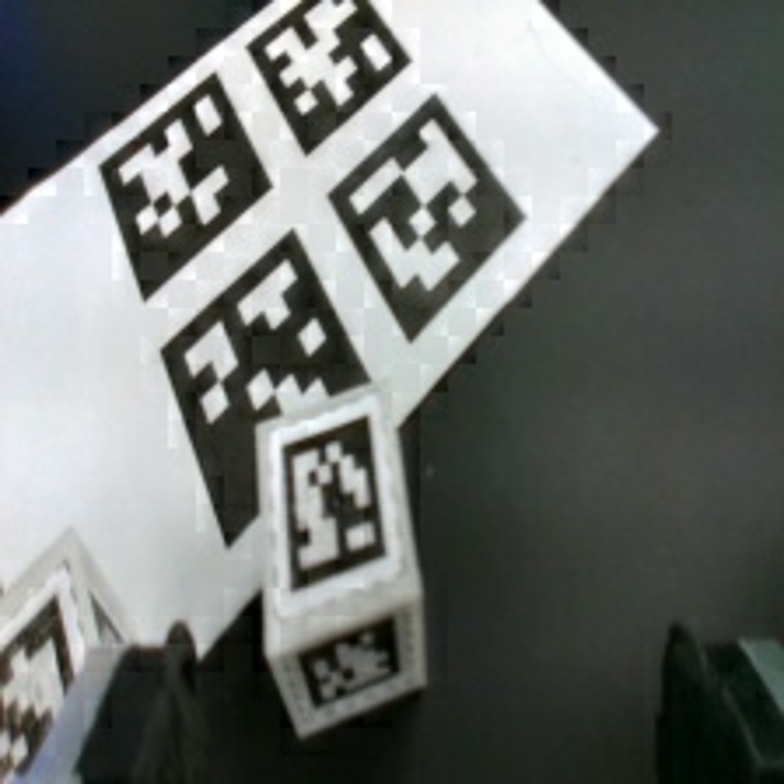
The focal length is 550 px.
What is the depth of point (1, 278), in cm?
18.7
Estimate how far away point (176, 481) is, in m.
0.154
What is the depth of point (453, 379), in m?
0.160
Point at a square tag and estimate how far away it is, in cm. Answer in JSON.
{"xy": [173, 190], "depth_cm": 19.5}
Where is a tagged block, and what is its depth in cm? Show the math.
Location: (344, 617)
Opposite edges: (267, 564), (414, 558)
Apparent size = √((414 - 267)² + (564 - 558)²) = 147 px
Real size ≈ 2.9 cm
Distance from the camera = focal length × real size / apparent size = 550 × 2.9 / 147 = 10.9 cm
